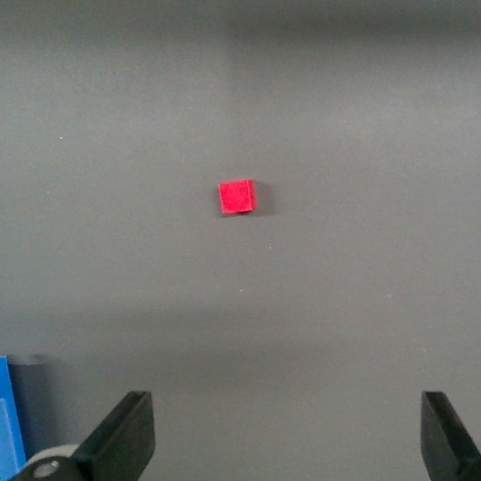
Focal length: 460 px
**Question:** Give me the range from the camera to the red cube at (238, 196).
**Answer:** About 56.3 centimetres.

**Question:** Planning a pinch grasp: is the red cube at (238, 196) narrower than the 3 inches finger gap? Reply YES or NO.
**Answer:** YES.

